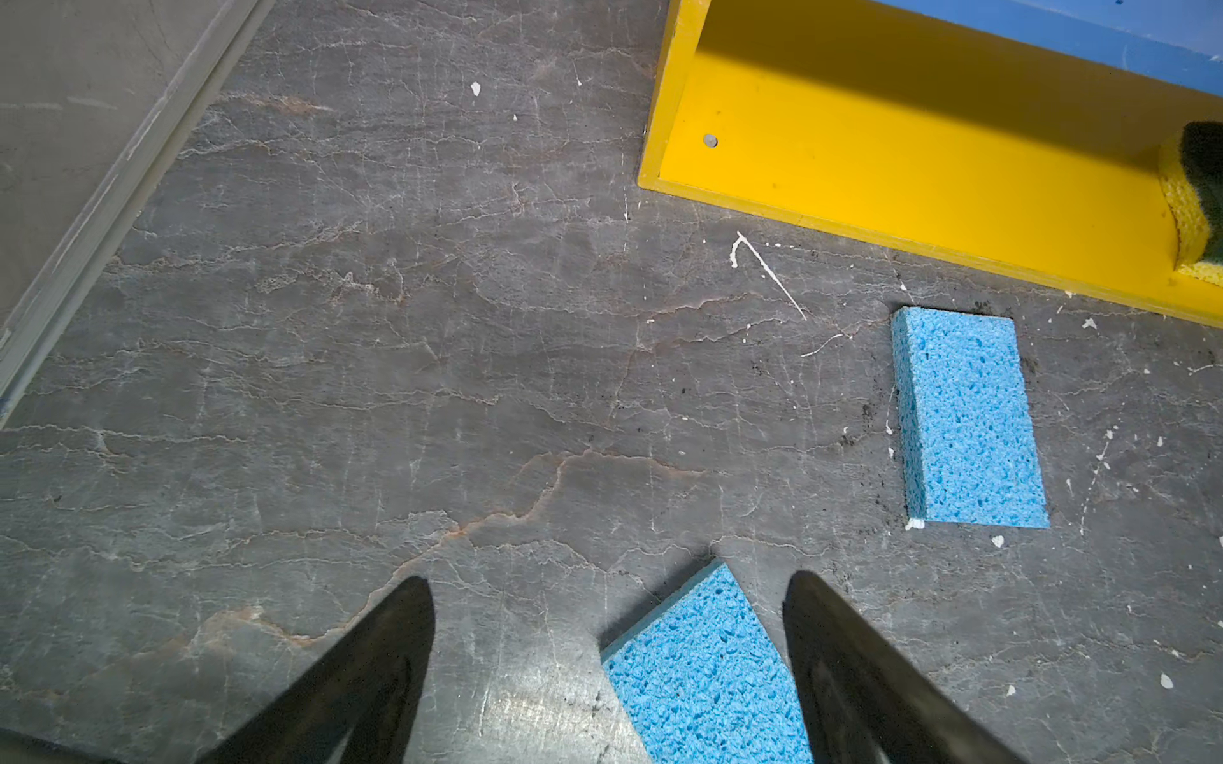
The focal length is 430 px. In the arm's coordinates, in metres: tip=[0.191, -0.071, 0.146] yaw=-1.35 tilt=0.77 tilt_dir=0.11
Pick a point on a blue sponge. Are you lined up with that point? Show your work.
Blue sponge: pixel (698, 675)
Going straight down, the gripper lands at: (577, 548)
Error right in the image ≈ 0.059 m
Error up in the image ≈ -0.054 m
Image right, in the arm's axes = (cos(yaw), sin(yaw)) = (cos(-1.35), sin(-1.35)) = (0.219, -0.976)
Image up, in the arm's axes = (-sin(yaw), cos(yaw)) = (0.976, 0.219)
Move = error right × image right + error up × image up = 0.059 × (0.219, -0.976) + (-0.054) × (0.976, 0.219) = (-0.040, -0.069) m
Goal = tip + move = (0.191, -0.071) + (-0.040, -0.069) = (0.151, -0.140) m
Distance to move = √((-0.040)² + (-0.069)²) = 0.080 m
Lined up (within 0.02 m)? 0.080 ≥ 0.02, so no
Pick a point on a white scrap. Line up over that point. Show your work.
White scrap: pixel (741, 240)
Going straight down, the gripper lands at: (577, 548)
Error right in the image ≈ 0.104 m
Error up in the image ≈ 0.176 m
Image right, in the arm's axes = (cos(yaw), sin(yaw)) = (cos(-1.35), sin(-1.35)) = (0.219, -0.976)
Image up, in the arm's axes = (-sin(yaw), cos(yaw)) = (0.976, 0.219)
Move = error right × image right + error up × image up = 0.104 × (0.219, -0.976) + 0.176 × (0.976, 0.219) = (0.195, -0.063) m
Goal = tip + move = (0.191, -0.071) + (0.195, -0.063) = (0.386, -0.134) m
Distance to move = √(0.195² + (-0.063)²) = 0.205 m
Already lined up (within 0.02 m)? 0.205 ≥ 0.02, so no
